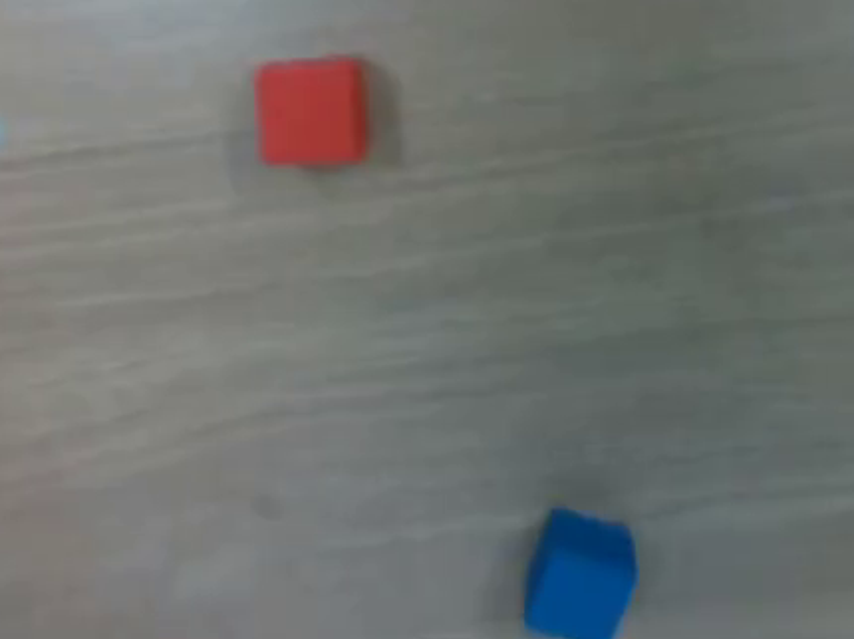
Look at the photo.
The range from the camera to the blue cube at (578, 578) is thirty-three centimetres.
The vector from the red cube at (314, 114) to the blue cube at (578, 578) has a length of fourteen centimetres.
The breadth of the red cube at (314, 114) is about three centimetres.
